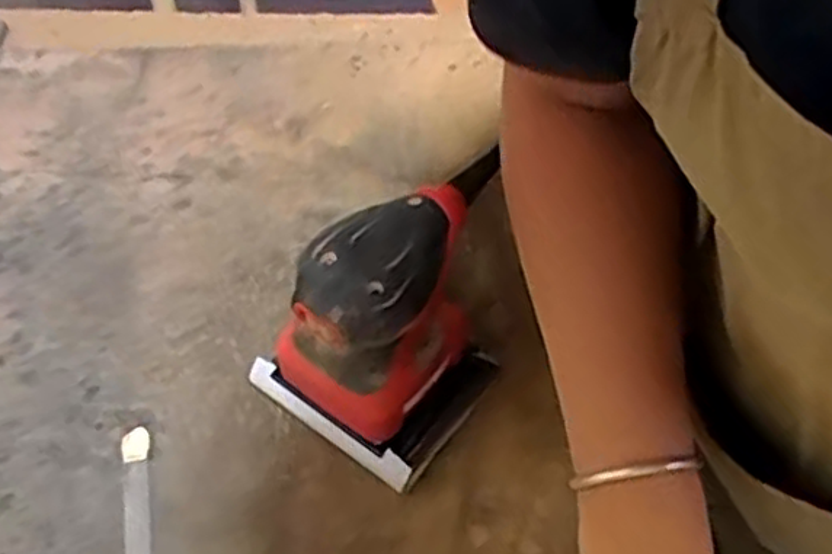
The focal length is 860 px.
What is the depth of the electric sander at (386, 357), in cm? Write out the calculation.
Endpoints: (459, 190), (293, 418)
Actual size ≈ 16.8 cm
Apparent size = √((459 - 293)² + (418 - 190)²) = 282 px
Depth = focal length · actual size / apparent size = 860 · 16.8 / 282 = 51.2 cm
